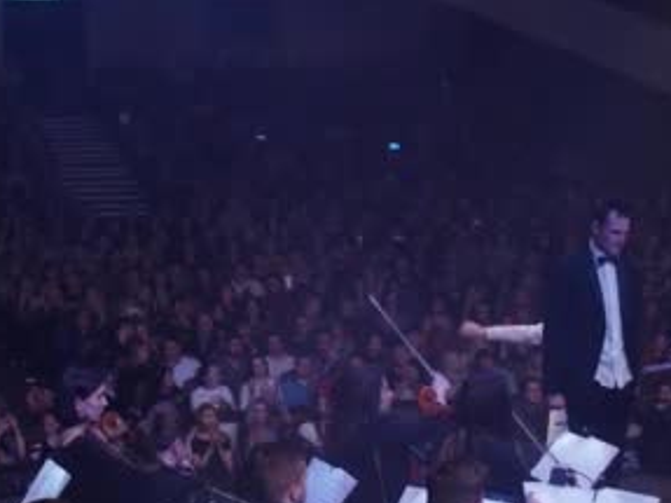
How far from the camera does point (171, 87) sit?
953 inches

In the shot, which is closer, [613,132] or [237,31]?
[613,132]

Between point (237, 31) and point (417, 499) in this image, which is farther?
point (237, 31)

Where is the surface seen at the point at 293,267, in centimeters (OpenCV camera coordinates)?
(-38, 15, 1591)

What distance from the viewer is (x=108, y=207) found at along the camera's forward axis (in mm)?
21841

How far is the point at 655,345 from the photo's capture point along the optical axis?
12335 millimetres

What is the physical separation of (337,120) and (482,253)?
7.64 meters

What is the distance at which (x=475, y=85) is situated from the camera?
74.4ft

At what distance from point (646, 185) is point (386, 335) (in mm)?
7383

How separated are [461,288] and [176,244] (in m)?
3.12

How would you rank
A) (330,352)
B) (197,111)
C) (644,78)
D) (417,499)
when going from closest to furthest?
(417,499) → (330,352) → (644,78) → (197,111)

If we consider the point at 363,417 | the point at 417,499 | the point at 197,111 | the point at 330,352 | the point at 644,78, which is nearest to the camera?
the point at 417,499

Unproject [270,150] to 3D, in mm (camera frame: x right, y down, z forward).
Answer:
(-772, -1186, 20924)

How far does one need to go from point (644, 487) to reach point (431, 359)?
7.78 ft

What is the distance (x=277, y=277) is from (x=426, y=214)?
3272mm

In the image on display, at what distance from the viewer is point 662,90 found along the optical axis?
61.5 feet

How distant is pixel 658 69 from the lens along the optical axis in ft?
61.6

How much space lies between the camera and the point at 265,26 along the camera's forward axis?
26.5 metres

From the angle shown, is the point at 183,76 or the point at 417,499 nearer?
the point at 417,499

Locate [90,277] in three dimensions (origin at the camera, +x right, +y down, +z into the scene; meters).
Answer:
(-2.13, 0.22, 15.41)

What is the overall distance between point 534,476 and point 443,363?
4.44 m

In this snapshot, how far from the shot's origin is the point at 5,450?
11249 millimetres

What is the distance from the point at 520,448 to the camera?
25.9 ft
